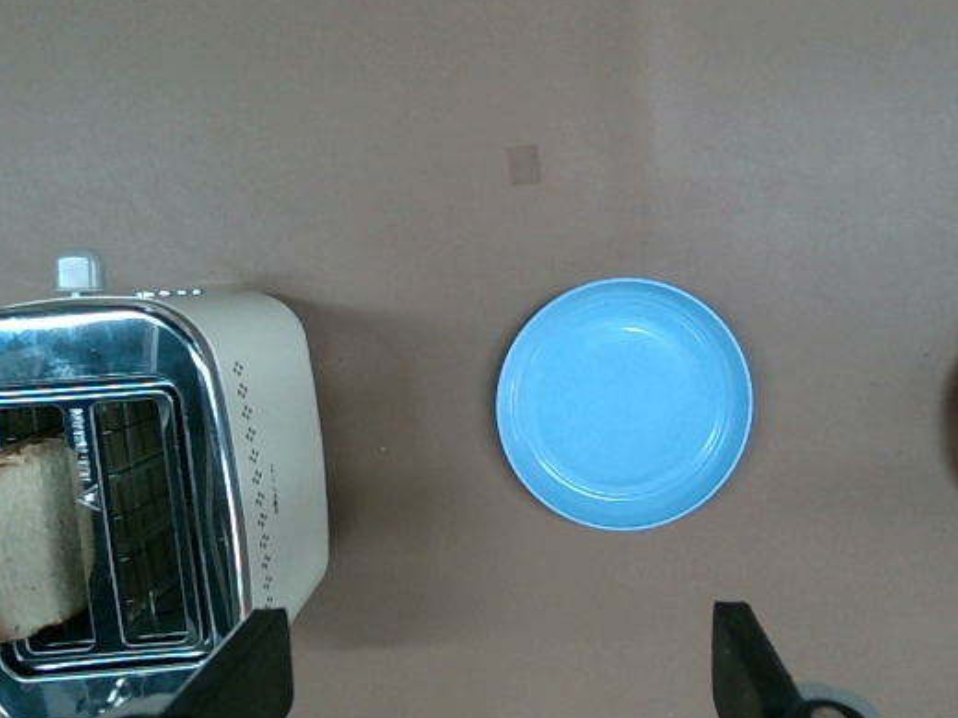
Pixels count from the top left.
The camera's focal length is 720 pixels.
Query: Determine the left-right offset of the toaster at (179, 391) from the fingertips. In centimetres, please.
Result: For the toaster at (179, 391): 19.0 cm left.
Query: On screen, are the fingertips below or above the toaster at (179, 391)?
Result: In the 2D image, the fingertips are below the toaster at (179, 391).
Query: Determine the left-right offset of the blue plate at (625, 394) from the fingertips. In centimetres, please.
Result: For the blue plate at (625, 394): 6.8 cm right.
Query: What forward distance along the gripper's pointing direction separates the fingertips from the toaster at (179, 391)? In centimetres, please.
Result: Roughly 22.1 cm.
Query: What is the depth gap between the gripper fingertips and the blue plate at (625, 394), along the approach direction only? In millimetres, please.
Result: Estimated 404 mm.
